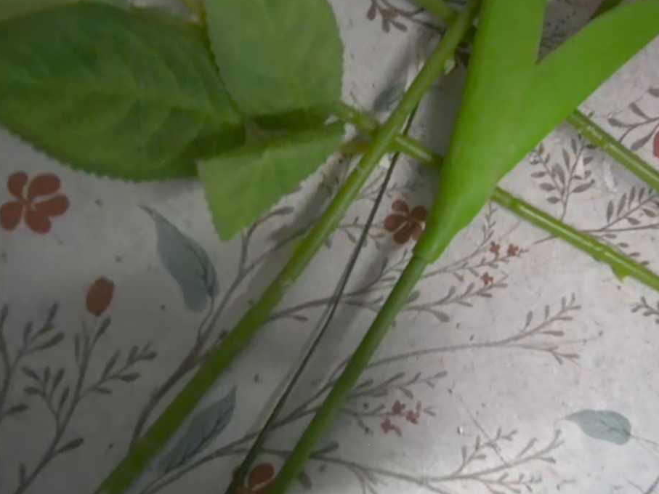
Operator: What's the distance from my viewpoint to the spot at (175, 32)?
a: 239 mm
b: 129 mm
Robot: b
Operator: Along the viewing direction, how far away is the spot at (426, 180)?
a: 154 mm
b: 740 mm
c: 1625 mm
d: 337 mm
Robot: a
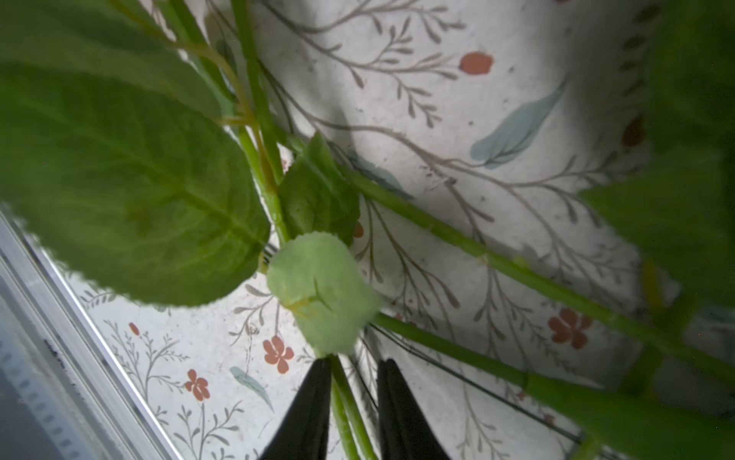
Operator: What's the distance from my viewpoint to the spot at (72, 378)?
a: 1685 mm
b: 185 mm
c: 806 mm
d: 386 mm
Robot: b
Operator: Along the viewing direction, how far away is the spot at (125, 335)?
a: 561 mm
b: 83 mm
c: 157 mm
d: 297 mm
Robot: c
